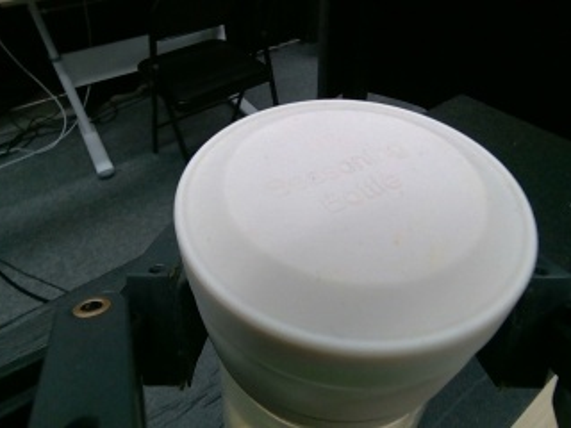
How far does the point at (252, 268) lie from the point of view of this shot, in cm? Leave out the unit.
6.1
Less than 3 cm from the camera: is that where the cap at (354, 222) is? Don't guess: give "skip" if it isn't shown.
nope
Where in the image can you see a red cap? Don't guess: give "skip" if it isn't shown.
skip
